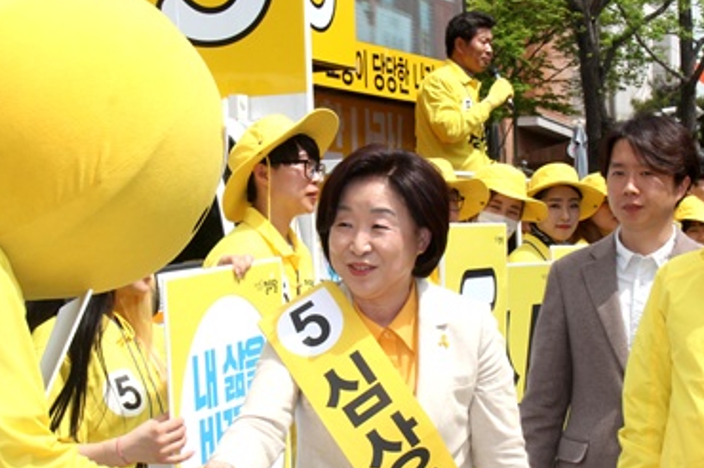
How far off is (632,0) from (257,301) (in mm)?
11099

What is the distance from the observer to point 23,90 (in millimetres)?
1961

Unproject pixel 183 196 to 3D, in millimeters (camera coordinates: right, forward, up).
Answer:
(-304, 2185, 67)

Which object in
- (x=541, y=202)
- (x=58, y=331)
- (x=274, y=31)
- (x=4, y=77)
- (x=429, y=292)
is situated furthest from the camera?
(x=541, y=202)

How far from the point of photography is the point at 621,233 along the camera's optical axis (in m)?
3.81

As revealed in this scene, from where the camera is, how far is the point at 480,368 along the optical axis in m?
2.69

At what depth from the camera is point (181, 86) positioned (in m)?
2.15

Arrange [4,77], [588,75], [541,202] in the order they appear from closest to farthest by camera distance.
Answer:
[4,77] < [541,202] < [588,75]

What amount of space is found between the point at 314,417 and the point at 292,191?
1582 mm

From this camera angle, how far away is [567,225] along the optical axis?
655 cm

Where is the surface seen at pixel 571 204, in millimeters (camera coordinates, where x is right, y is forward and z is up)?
(1209, 6578, 162)

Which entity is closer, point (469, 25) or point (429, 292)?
point (429, 292)

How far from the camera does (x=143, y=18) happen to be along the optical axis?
2150 mm

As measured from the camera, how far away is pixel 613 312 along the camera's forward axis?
3677 millimetres

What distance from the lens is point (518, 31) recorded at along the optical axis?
52.8 feet

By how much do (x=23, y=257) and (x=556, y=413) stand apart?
2108mm

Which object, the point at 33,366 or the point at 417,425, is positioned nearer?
the point at 33,366

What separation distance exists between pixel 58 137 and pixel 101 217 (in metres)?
0.17

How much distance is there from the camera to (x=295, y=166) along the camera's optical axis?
4.13 metres

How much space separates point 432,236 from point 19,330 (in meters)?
1.06

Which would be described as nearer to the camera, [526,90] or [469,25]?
[469,25]

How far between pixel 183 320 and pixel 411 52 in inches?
210

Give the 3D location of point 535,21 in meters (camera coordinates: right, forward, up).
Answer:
(2.48, 16.22, 2.86)
